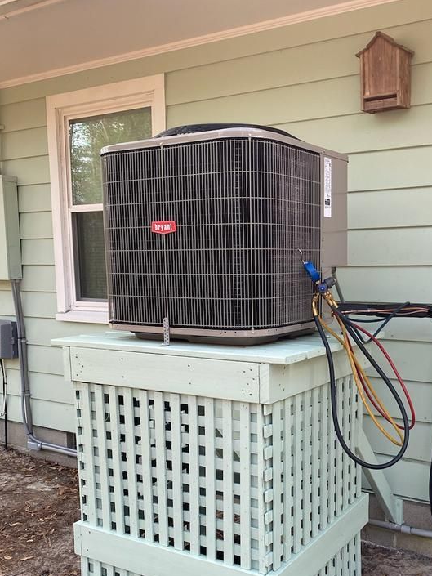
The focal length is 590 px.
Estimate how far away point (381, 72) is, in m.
2.666
